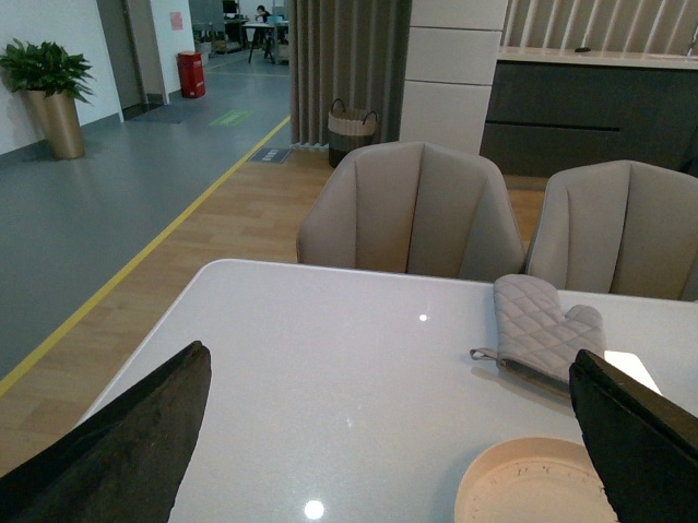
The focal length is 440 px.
Which has the larger depth value, pixel [376, 268] or pixel [596, 297]? Tell me briefly.

Pixel [376, 268] is deeper.

Estimate depth: pixel [373, 192]. Tell me briefly.

It's about 924 millimetres away.

So how far away from us is pixel [260, 371] in this picture? Tell me briefly.

Close to 579 millimetres.

Looking at this photo, what's the depth of pixel [429, 467]? Tell me briefly.

458 millimetres or so.

Depth reading at pixel [81, 448]? Tell me briefly.

About 65 millimetres from the camera.

I'd like to know the distance between pixel [596, 297] and pixel [376, 268]. Tell me briefly.

Looks like 442 millimetres.

How far off is pixel [434, 241] from whoever took this picture? Tell me briefly.

About 948 millimetres.

